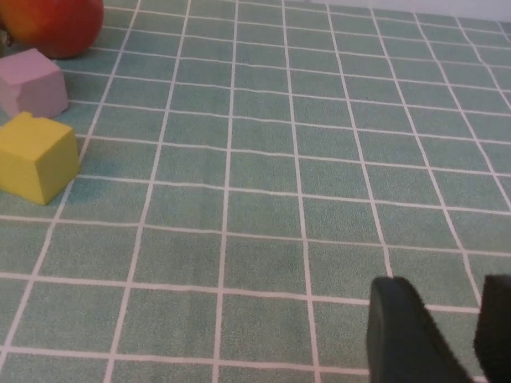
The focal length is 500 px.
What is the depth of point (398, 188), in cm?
33.9
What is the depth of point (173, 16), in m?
0.487
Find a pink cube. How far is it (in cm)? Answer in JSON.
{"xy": [25, 74], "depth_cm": 33.1}
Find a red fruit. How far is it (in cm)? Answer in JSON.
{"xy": [50, 14], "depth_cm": 36.6}
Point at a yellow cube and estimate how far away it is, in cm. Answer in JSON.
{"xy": [32, 147], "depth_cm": 27.9}
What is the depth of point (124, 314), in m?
0.249
